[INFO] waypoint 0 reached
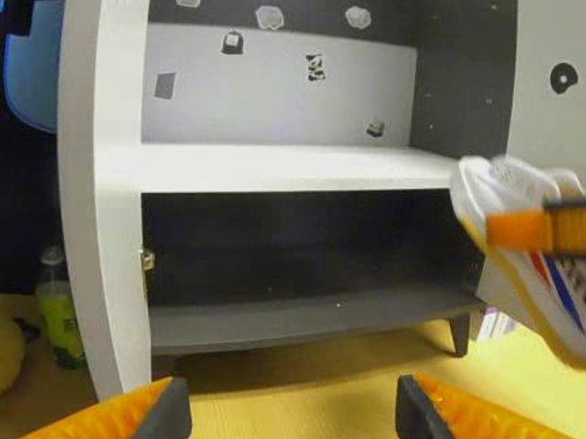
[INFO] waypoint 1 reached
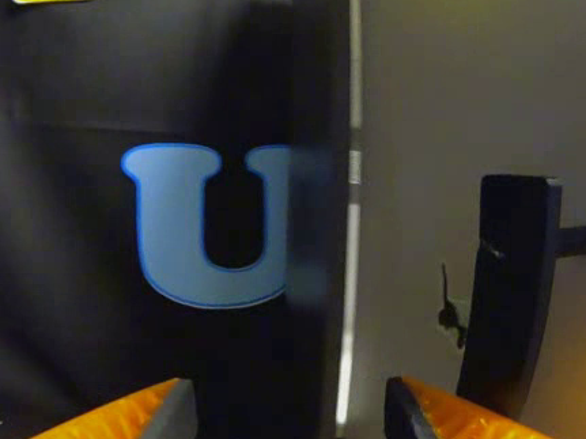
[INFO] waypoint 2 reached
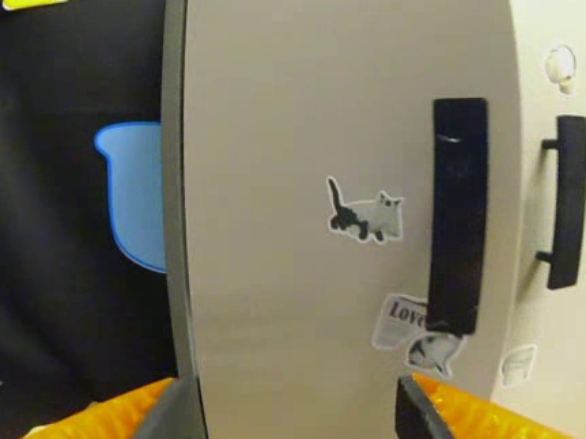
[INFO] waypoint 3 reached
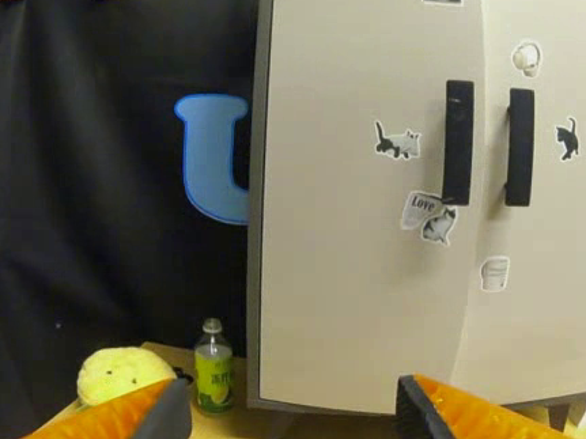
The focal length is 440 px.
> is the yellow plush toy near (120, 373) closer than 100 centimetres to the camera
Yes.
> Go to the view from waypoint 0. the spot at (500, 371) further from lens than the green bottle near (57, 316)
Yes.
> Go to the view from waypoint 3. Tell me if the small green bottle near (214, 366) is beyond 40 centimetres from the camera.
Yes.
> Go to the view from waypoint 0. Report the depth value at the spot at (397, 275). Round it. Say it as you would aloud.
Sixty-three centimetres.
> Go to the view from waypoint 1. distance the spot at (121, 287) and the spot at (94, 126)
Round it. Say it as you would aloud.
Twenty-nine centimetres.
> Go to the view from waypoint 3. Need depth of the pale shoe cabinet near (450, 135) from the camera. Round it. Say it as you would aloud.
Forty centimetres.
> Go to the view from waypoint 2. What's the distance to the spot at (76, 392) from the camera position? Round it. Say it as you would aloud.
Seventy-five centimetres.
